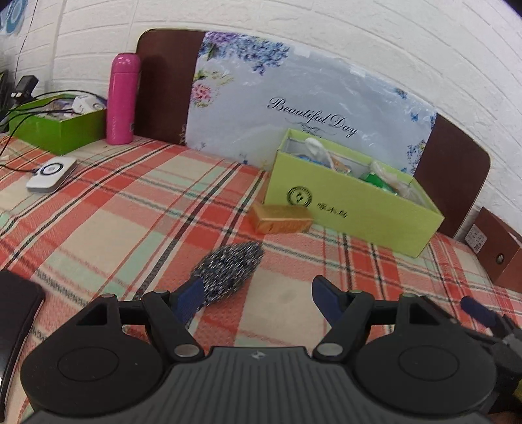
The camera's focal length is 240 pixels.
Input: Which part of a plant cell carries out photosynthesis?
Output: The chloroplast
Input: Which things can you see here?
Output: There are green boxes, a pink cylinder, a grey speckled lump, a small orange-brown block, cables and a black gripper.
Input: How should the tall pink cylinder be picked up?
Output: Grip its sides and keep it upright.
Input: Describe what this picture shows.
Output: A black gripper reaches over a table with a patterned covering and assorted objects on it, with dark brown chair backs and a white brick wall behind.
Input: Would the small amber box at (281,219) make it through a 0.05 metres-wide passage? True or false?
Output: True
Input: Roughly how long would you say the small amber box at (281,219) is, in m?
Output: 0.089 metres
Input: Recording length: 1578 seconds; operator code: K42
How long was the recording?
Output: 1578 seconds
